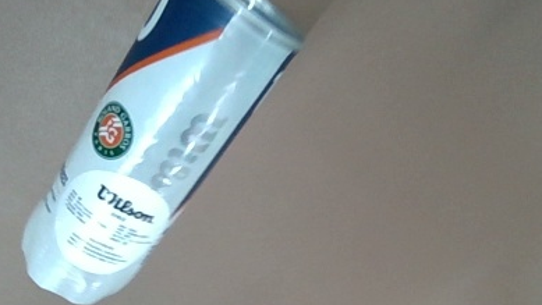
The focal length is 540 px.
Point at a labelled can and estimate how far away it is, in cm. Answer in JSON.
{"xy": [209, 53], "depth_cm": 25.5}
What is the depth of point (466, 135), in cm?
35.2
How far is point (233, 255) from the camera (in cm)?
39.8
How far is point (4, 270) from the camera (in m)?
0.400
